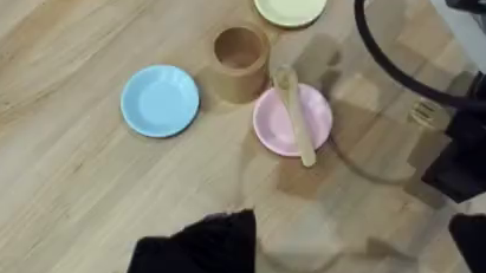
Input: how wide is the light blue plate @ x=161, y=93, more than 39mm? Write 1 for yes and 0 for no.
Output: 1
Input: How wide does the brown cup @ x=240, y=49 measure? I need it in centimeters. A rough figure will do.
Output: 5
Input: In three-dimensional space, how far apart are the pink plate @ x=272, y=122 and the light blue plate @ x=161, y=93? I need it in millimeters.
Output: 119
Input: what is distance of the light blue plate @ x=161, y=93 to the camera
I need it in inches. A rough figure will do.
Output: 18
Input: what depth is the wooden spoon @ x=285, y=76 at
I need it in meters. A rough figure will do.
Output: 0.44
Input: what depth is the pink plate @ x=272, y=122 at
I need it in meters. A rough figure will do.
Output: 0.44
